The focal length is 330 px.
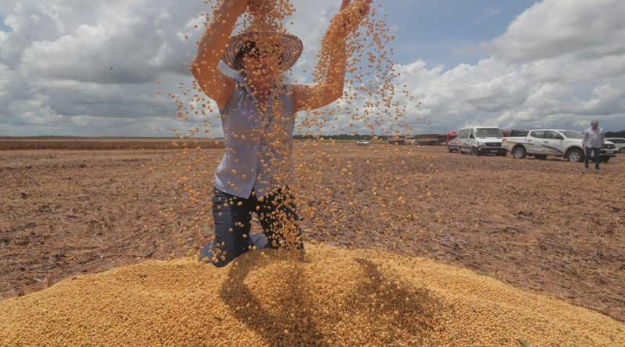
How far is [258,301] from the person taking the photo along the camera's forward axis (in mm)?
2041

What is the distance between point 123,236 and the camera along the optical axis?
4.35 meters

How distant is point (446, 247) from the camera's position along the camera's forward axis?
158 inches

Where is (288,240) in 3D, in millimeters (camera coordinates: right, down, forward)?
(-173, 488, 2420)

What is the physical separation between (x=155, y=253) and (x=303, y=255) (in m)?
2.10

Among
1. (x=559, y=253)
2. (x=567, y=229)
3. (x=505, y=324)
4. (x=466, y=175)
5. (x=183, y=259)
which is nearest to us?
(x=505, y=324)

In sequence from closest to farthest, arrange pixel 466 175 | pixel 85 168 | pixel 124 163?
pixel 466 175 → pixel 85 168 → pixel 124 163

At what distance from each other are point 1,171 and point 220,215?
42.9ft

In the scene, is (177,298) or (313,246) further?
(313,246)

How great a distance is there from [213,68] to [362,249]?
234 centimetres

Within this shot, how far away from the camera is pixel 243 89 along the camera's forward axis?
2377mm

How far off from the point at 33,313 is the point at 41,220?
3.88 meters

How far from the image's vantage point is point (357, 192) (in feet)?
23.9

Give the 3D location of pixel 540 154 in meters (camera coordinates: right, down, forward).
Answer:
(12.16, -1.00, 17.80)

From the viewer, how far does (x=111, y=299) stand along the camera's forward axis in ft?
6.91

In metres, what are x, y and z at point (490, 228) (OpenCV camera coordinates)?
(2.57, 0.80, 4.82)

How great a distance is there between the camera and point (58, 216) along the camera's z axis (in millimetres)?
5250

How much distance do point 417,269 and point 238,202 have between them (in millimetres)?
1529

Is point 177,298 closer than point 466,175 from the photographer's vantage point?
Yes

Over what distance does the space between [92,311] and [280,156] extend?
149cm

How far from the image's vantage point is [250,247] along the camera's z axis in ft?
8.82

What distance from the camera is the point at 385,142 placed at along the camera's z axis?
7.29 ft

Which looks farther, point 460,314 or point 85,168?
point 85,168
